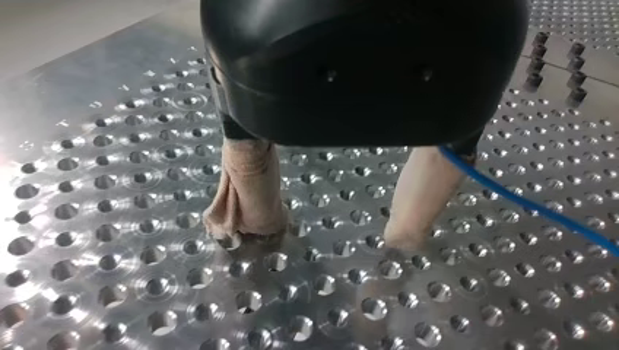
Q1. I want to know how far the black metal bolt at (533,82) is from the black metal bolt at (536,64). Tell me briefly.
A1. About 3.3 cm, straight-line.

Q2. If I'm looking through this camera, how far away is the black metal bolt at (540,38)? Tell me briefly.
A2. Its depth is about 37.9 cm.

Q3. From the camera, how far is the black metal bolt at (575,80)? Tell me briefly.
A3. Around 32.9 cm.

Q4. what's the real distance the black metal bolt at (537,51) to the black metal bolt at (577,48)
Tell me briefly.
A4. approx 4.2 cm

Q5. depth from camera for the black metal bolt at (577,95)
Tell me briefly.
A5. I'd estimate 30.7 cm.

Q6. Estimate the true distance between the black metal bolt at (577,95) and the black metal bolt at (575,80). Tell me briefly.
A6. They're about 2.9 cm apart.

